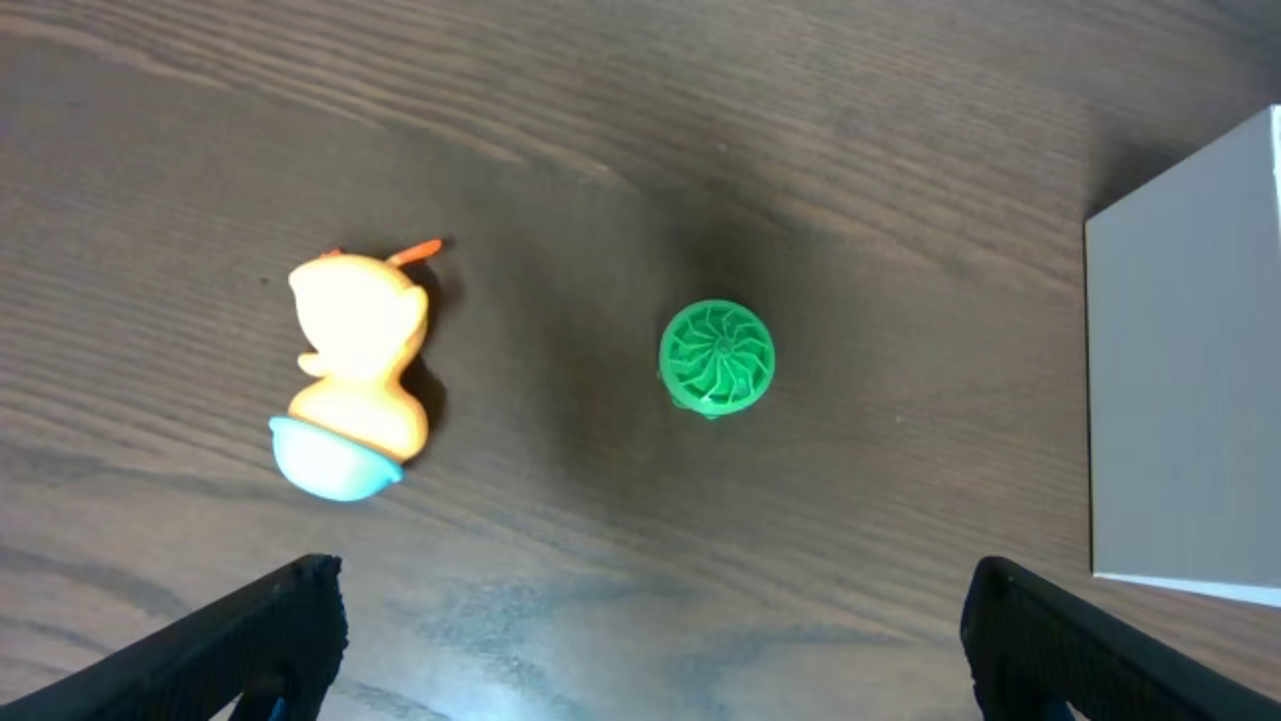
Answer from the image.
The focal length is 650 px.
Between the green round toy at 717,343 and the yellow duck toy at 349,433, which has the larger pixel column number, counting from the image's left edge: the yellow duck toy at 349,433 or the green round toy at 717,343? The green round toy
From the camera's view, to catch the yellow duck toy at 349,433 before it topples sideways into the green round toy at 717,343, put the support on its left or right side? Right
